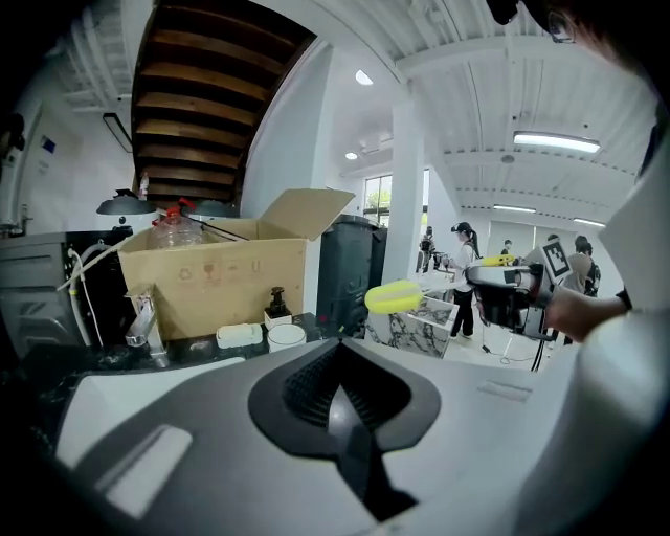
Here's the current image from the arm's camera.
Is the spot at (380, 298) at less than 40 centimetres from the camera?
yes
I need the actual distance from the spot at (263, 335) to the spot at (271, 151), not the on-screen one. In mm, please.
about 1474 millimetres
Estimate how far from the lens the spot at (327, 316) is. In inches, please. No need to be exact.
about 43 inches
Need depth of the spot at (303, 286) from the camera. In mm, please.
about 550 millimetres
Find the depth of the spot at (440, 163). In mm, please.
about 2297 millimetres
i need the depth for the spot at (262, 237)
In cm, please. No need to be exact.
about 84 centimetres
